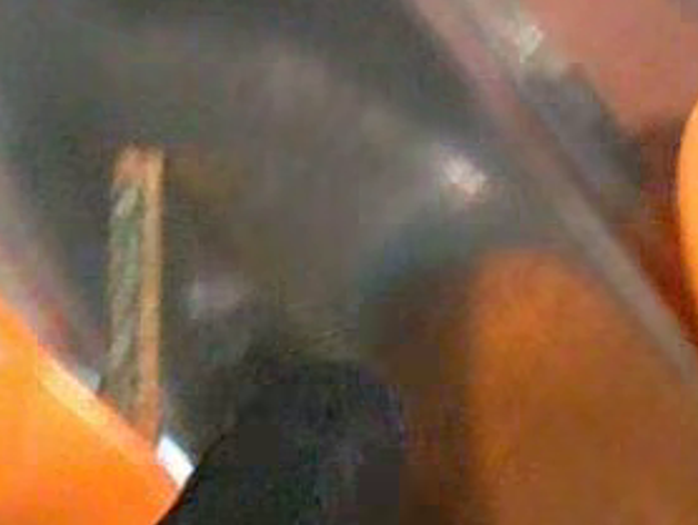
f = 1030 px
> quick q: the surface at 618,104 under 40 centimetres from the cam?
Yep
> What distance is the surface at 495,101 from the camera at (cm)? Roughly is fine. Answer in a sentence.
It's about 21 centimetres away.
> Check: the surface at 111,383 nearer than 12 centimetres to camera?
Nope
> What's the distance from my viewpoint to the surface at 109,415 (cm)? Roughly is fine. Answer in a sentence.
I'd say 24 centimetres.
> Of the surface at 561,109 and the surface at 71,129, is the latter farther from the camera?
Yep
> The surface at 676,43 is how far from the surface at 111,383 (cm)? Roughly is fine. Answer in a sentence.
It's about 18 centimetres.
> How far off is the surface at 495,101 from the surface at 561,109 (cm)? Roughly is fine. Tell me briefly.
Around 2 centimetres, point to point.
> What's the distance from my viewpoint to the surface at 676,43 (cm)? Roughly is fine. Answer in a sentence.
The depth is 30 centimetres.
